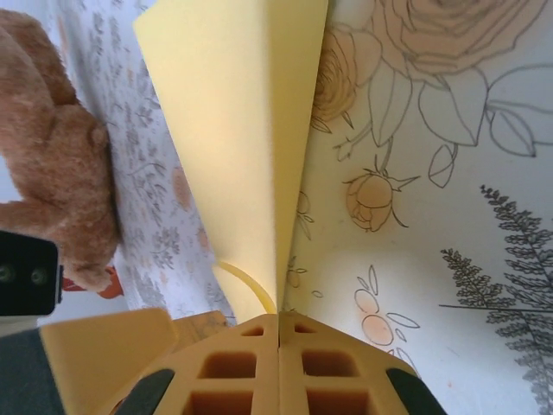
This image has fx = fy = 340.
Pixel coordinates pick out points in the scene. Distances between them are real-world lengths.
[INFO] distance pixel (254, 319) to pixel (60, 154): 13.0 in.
[INFO] closer to camera (pixel (443, 308) vs pixel (167, 178)): Pixel (443, 308).
[INFO] pixel (283, 21) to pixel (353, 185) dist: 2.0 in.
[INFO] direct distance pixel (443, 308)–pixel (167, 178): 7.9 in.
[INFO] pixel (30, 399) camera range: 3.9 in.
